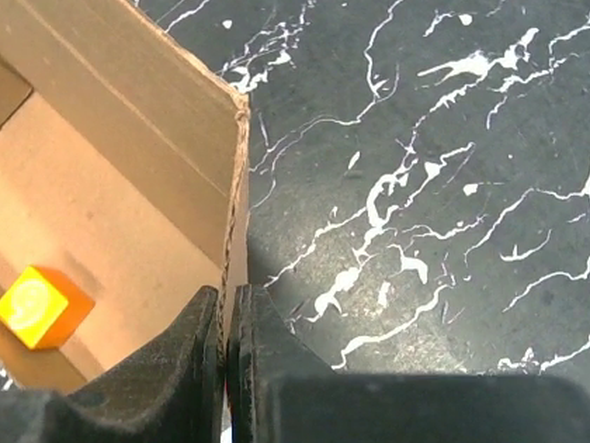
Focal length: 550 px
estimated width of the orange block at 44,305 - 37mm
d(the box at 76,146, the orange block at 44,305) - 89mm
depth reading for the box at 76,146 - 294mm
